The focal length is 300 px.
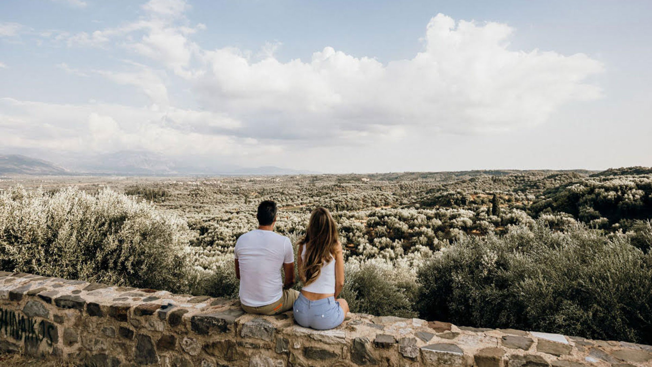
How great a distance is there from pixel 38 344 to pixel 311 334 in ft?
11.6

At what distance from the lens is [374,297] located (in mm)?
6535

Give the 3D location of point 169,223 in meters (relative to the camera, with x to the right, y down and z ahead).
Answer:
(-3.98, 1.01, 7.63)

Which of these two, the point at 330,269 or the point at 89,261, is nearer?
the point at 330,269

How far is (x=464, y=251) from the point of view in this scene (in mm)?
6625

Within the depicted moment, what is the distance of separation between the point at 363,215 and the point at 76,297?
17.6m

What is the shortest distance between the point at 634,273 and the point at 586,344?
2.22 m

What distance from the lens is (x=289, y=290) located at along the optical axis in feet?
11.6

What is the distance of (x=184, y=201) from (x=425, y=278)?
39896mm

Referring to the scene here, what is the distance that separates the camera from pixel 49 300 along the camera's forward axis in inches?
144

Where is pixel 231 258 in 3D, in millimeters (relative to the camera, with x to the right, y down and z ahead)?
(-2502, 1979, 7973)

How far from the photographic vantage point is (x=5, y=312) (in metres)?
3.88

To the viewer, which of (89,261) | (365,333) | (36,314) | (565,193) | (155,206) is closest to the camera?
(365,333)

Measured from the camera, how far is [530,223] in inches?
540

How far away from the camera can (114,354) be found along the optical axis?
11.2ft

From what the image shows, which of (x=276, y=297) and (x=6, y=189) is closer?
(x=276, y=297)

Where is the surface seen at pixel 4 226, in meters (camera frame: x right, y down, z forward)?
(-5.79, 0.77, 5.41)

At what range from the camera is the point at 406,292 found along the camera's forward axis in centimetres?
778

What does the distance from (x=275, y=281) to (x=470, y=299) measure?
13.4 ft

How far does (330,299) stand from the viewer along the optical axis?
302cm

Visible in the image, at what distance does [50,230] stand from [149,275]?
198cm

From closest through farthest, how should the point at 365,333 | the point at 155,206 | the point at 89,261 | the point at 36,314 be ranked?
the point at 365,333 → the point at 36,314 → the point at 89,261 → the point at 155,206

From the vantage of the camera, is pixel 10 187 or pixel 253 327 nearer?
pixel 253 327
